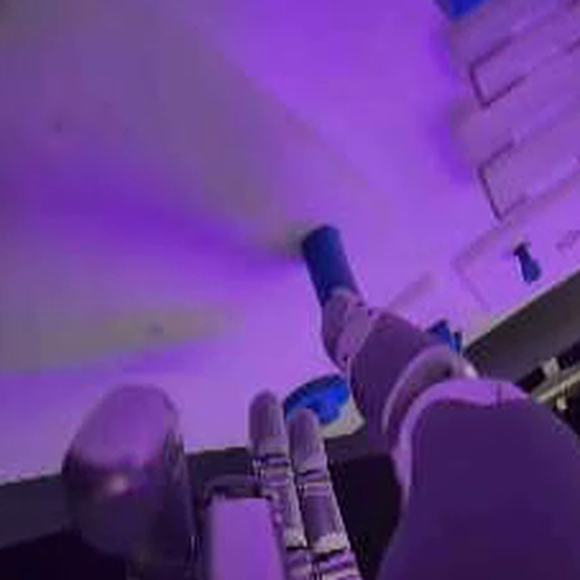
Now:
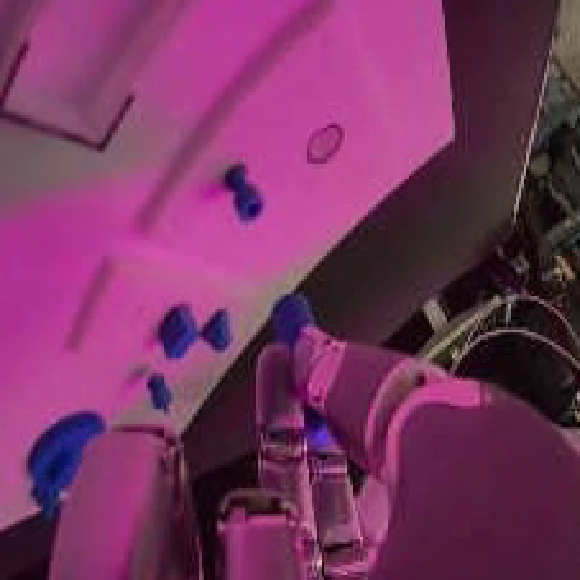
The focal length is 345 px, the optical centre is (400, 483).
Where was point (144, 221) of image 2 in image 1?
[461, 261]
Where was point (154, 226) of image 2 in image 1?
[467, 267]
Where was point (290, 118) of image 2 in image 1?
[561, 221]
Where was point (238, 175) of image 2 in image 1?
[525, 250]
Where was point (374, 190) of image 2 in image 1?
[575, 268]
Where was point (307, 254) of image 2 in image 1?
[520, 304]
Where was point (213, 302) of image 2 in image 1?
[460, 322]
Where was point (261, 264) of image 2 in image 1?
[495, 306]
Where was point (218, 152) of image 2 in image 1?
[522, 232]
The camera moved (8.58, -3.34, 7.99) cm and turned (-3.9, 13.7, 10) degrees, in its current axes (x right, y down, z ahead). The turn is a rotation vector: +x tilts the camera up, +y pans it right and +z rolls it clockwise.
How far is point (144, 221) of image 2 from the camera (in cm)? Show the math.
Same point in image 1: (461, 261)
Lens distortion: too large to triangulate
Depth by eye: about 11.2 cm
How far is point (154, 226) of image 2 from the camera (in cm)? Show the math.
Same point in image 1: (467, 267)
Lens distortion: too large to triangulate
Depth by eye: about 11.8 cm
